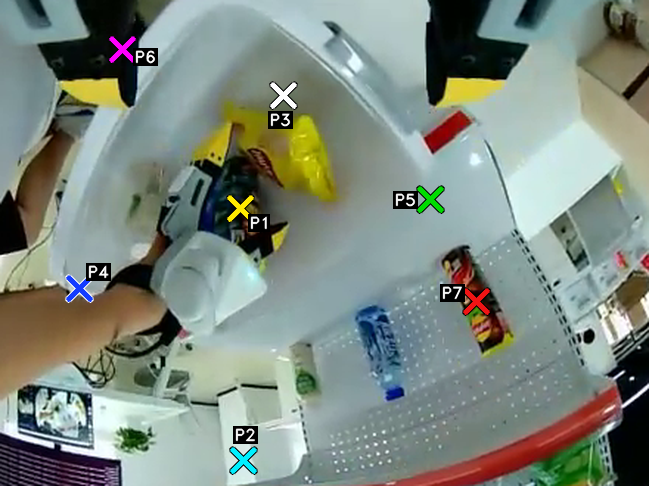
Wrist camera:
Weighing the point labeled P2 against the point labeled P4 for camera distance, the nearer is the point labeled P4.
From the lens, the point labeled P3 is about 42.6 cm away.
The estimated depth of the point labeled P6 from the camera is 6.1 cm.
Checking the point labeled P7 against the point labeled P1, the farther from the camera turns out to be the point labeled P7.
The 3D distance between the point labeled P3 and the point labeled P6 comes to 40.1 cm.
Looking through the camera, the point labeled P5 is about 44.0 cm away.
